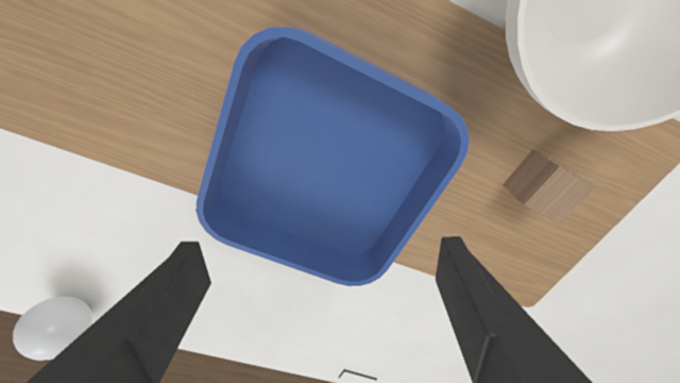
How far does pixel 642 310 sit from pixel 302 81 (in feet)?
1.353

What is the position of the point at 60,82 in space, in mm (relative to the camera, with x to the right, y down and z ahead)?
(-198, -77, 215)

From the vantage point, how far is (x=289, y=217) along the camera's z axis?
263mm

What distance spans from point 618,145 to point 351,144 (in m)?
0.205

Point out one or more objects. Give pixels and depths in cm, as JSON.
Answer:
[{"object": "hex key", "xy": [356, 373], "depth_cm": 37.3}, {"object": "ball", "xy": [51, 327], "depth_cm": 27.7}, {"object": "tray", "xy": [324, 159], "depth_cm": 23.7}, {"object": "cube", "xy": [547, 186], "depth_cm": 21.2}]

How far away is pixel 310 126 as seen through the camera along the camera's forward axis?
0.225 metres

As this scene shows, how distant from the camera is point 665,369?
1.202ft

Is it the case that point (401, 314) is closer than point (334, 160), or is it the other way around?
point (334, 160)

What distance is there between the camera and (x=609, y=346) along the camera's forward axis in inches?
13.67

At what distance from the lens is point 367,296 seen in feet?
1.030

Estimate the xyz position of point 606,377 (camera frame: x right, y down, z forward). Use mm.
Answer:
(328, 228, 374)

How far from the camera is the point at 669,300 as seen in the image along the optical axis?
0.313 m

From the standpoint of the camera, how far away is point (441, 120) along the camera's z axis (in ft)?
0.729

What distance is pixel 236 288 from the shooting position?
31.1 cm

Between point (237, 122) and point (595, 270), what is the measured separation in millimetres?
354

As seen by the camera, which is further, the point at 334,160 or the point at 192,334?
the point at 192,334

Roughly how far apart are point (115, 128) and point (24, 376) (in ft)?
8.664
